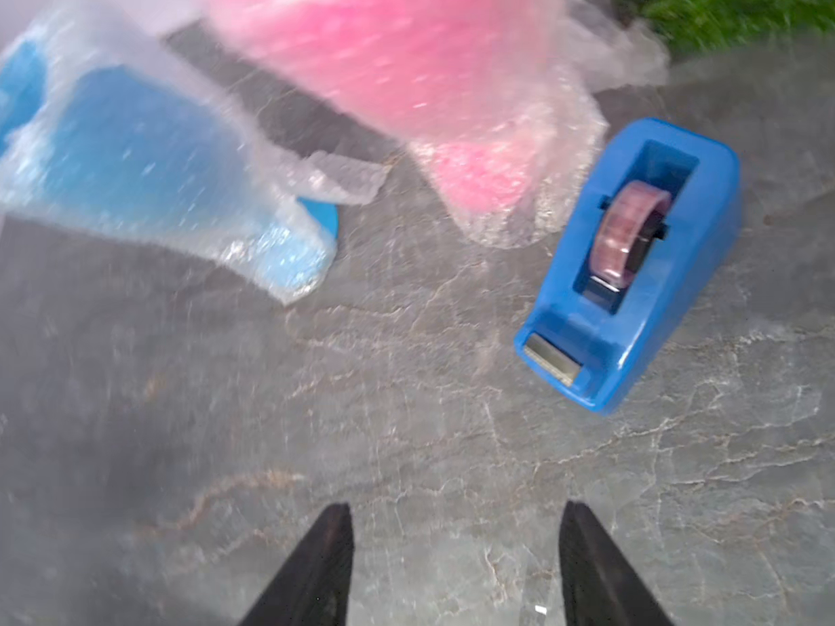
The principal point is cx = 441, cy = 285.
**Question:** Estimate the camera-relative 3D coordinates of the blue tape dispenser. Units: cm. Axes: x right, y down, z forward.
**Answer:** [8.0, -1.8, 18.0]

